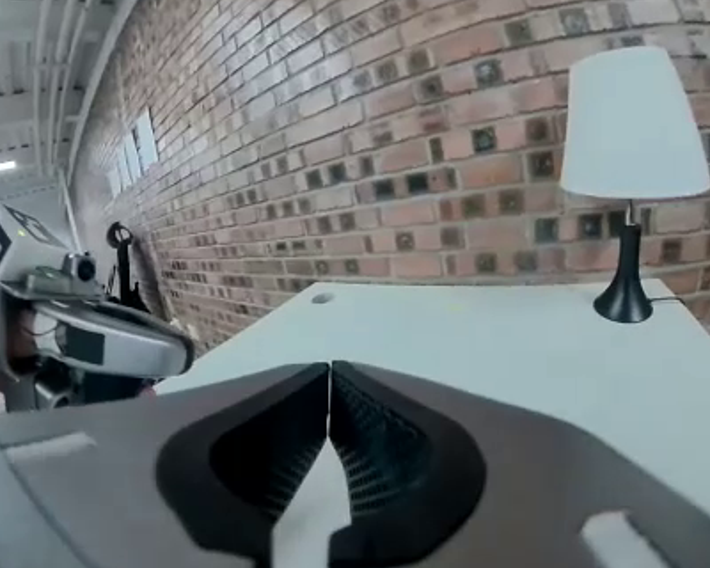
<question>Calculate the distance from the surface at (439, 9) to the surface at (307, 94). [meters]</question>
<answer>0.356 meters</answer>
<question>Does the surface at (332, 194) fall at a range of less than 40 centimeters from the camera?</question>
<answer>no</answer>
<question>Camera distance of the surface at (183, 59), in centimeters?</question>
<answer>70.2 centimeters</answer>
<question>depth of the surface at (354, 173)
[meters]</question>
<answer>0.582 meters</answer>
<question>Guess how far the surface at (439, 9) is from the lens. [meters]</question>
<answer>0.340 meters</answer>
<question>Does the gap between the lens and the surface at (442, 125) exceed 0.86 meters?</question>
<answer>no</answer>
